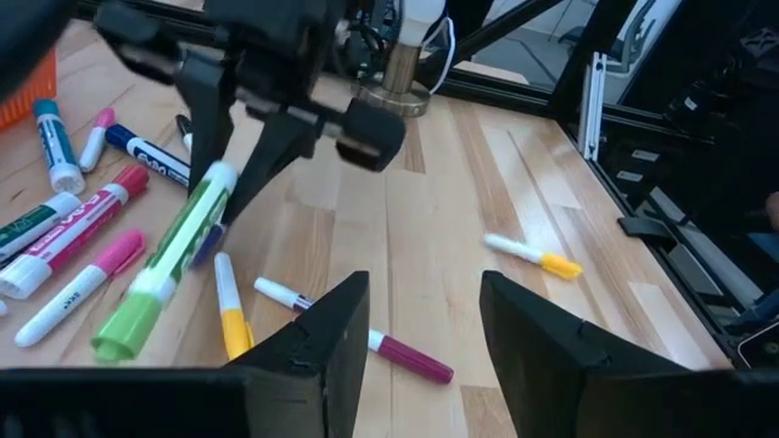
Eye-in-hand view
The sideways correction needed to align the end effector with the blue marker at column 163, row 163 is 19.1 centimeters left.
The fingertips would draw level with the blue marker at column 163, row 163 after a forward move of 20.9 centimeters.
